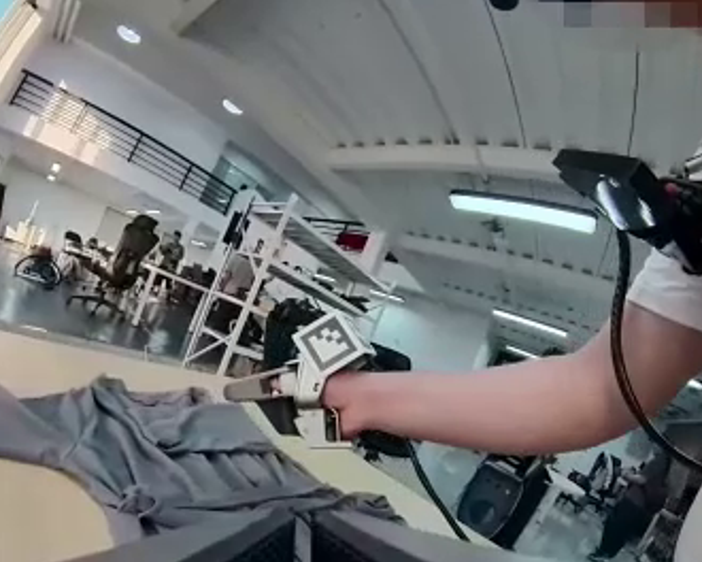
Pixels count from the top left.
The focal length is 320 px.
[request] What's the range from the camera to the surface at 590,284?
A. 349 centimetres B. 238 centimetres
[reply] A
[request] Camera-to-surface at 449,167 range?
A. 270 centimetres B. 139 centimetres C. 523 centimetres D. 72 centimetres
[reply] A
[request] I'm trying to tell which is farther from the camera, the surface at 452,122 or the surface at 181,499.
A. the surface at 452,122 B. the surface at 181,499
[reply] A
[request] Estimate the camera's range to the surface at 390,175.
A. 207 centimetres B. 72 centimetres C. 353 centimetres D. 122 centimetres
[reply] C
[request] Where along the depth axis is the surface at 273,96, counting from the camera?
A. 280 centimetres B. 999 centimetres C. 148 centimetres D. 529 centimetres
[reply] A
